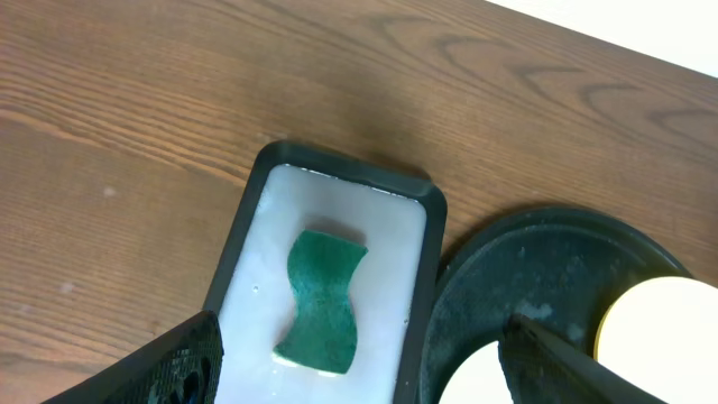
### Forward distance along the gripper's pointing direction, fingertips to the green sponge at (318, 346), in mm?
150mm.

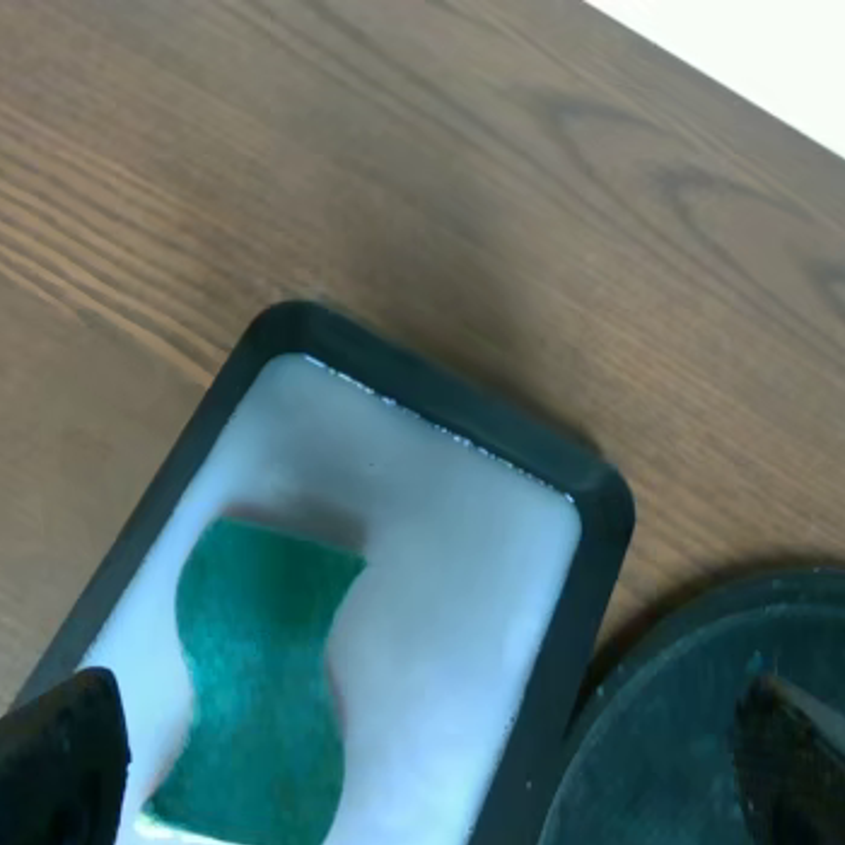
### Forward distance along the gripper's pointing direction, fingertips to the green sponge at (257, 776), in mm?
129mm.

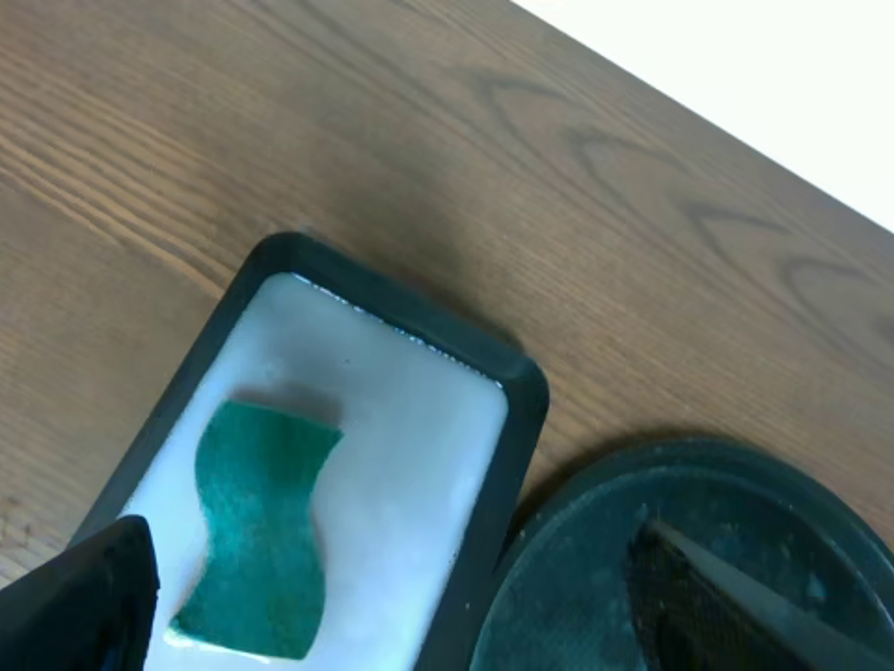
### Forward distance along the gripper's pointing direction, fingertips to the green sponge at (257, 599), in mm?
129mm.

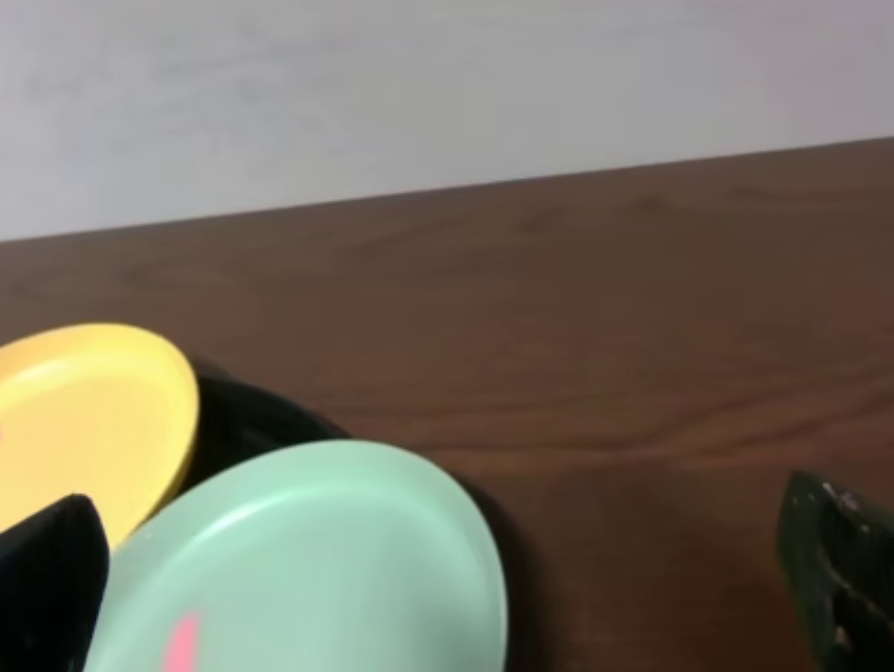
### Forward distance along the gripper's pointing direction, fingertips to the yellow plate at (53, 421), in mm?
246mm.

